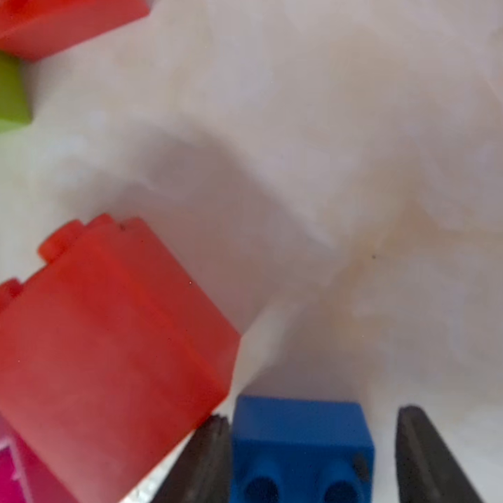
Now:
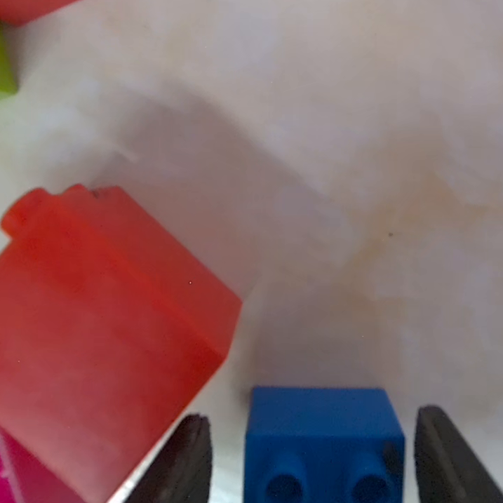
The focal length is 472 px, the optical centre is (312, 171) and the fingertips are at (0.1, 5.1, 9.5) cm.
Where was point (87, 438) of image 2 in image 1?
[94, 453]
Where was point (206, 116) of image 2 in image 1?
[209, 147]
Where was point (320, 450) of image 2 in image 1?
[296, 456]
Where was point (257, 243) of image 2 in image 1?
[250, 265]
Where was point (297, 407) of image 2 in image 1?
[277, 417]
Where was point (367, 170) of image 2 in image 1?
[353, 197]
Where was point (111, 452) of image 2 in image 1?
[114, 468]
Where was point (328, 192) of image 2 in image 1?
[316, 217]
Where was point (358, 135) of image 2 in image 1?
[344, 165]
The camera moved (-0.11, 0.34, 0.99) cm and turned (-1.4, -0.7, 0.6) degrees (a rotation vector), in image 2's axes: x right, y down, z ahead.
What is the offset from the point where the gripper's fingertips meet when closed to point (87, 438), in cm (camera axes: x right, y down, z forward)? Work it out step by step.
Same point in image 1: (94, 453)
Lens distortion: small
With the camera's turn undone = (94, 453) rotated by (1.4, 0.7, -0.6) degrees = (107, 438)
Disparity in x = 107 - 87 = 20 px
Pixels from centre = 107 - 312 = -205 px
Depth = (focal length * move right - pixels from centre * move ahead) / disparity = (472 * (-0.11) - (-205) * 0.99) / 20 = (-51.92 - (-202.95)) / 20 = 151.03 / 20 = 7.6 cm
Right of the camera ~ -3.6 cm
Down from the camera ~ 4.0 cm
Offset = (right, down, depth) - fingertips = (-3.6, 4.0, 7.6) - (0.1, 5.1, 9.5) = (-3.7, -1.1, -1.9) cm
Would the fingertips close on that exact spot? no
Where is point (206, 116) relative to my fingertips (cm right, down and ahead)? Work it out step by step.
Same point in image 1: (209, 147)
Lens distortion: small, but non-square pixels can throw off triangulation
Estimated depth ~ 11.1 cm
Right of the camera = (x - centre x) * depth / focal length = (206 - 312) * 11.1 / 472 = -2.5 cm
Down from the camera = (y - centre y) * depth / focal length = (116 - 171) * 11.1 / 472 = -1.3 cm
Offset = (right, down, depth) - fingertips = (-2.5, -1.3, 11.1) - (0.1, 5.1, 9.5) = (-2.6, -6.4, 1.6) cm
Would the fingertips close on that exact spot? no
